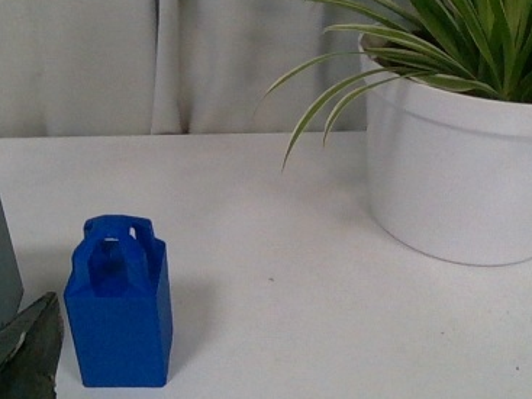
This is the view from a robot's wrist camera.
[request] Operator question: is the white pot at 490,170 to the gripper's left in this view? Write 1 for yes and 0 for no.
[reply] 0
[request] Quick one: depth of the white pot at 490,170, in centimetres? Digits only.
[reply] 36.0
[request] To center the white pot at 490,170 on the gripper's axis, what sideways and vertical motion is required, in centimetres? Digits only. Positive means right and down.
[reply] 14.5, 10.7
